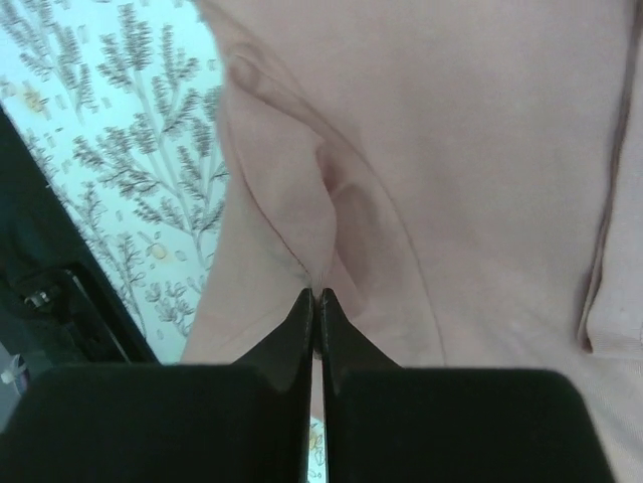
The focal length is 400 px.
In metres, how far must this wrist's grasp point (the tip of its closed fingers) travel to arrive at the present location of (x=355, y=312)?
0.039

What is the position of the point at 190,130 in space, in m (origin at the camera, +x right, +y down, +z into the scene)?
(-0.060, -0.053, 0.180)

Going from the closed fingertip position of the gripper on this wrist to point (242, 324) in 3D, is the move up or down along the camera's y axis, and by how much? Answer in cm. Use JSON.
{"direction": "down", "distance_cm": 2.0}

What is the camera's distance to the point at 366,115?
0.156m

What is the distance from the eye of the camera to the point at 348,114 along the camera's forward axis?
0.157 meters

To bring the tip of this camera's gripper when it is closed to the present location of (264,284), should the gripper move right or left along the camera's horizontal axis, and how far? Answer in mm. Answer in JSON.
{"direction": "left", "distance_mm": 25}

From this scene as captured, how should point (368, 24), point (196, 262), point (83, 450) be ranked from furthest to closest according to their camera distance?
point (196, 262), point (368, 24), point (83, 450)

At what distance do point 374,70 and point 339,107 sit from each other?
1.9cm

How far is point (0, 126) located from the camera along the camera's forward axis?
208 millimetres

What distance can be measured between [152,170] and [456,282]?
15.4 centimetres

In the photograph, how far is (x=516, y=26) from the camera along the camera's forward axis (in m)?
0.132

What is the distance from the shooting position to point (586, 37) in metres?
0.128

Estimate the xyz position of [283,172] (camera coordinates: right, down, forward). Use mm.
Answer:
(-15, -29, 154)

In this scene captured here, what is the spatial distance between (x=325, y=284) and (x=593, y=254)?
10.7cm

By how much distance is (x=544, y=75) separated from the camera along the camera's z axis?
13.5cm

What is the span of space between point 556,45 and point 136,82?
0.556ft

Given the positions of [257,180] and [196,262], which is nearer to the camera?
[257,180]

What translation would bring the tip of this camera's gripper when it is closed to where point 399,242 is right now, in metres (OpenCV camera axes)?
(0.035, -0.021, 0.022)

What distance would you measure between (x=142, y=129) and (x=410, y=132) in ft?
0.410

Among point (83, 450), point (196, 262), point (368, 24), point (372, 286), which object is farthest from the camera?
point (196, 262)

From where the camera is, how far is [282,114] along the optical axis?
0.156 metres

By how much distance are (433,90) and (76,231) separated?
0.205m

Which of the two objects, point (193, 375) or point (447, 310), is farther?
point (447, 310)

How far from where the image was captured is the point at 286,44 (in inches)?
6.03

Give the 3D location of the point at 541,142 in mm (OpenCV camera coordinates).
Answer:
(81, -38, 144)

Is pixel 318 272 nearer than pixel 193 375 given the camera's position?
No

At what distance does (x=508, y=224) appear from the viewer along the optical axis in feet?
0.522
